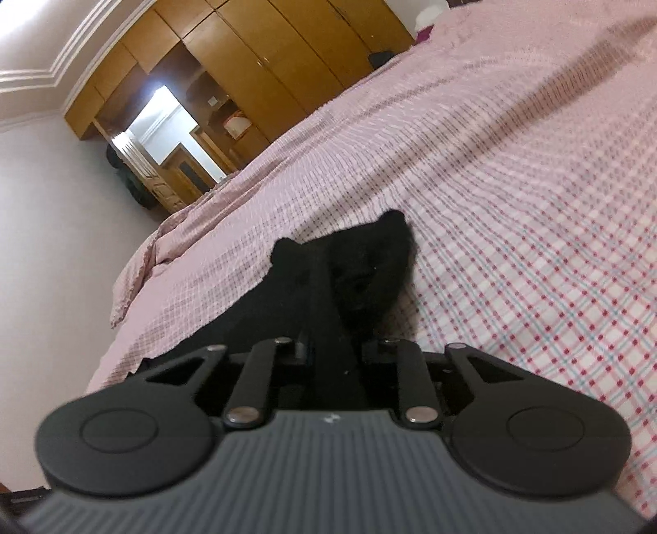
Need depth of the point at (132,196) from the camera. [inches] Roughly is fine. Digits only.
104
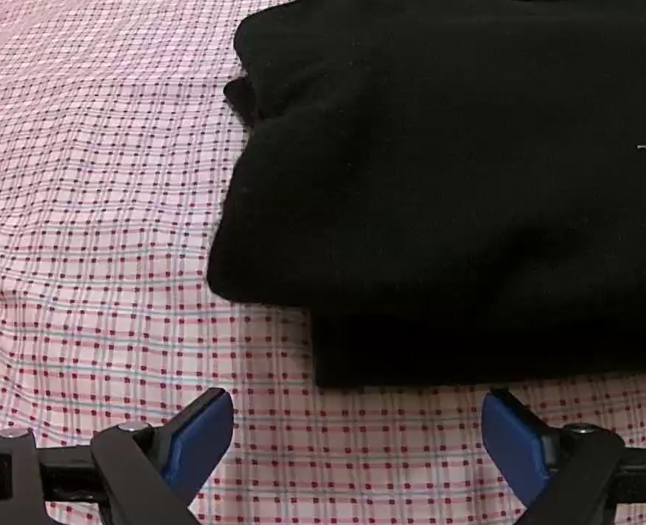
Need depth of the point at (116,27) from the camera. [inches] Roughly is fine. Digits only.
13
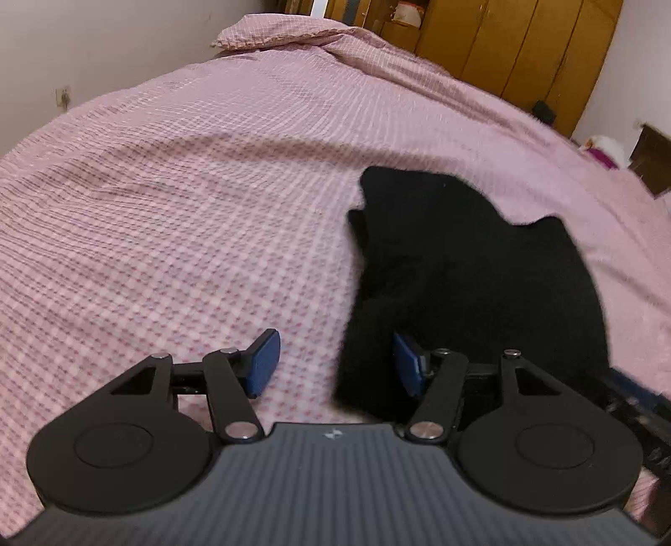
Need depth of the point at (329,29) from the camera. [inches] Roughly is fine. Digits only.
29
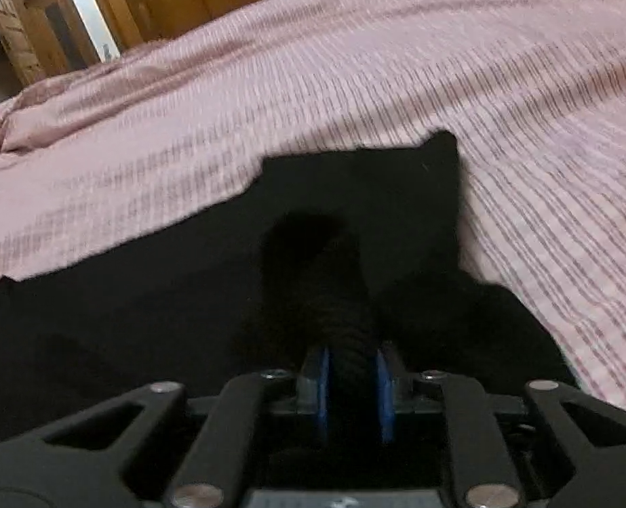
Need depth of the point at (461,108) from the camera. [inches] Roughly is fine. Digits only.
13
